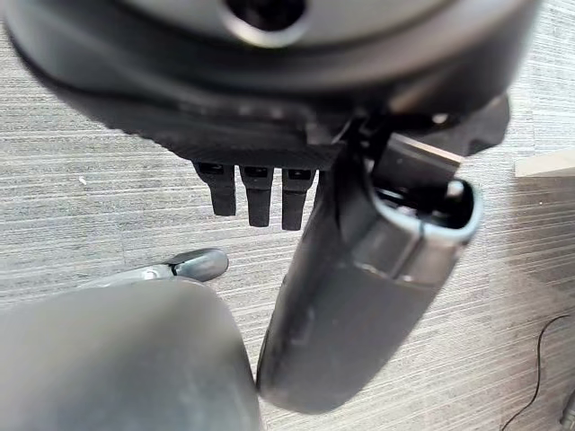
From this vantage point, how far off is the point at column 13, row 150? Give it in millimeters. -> About 551 mm
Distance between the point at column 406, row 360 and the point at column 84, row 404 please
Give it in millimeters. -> About 912 mm
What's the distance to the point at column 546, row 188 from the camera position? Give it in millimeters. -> About 1006 mm
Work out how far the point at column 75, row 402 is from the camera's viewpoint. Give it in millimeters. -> About 66 mm
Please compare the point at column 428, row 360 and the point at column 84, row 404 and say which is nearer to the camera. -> The point at column 84, row 404
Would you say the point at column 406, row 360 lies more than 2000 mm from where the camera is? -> No
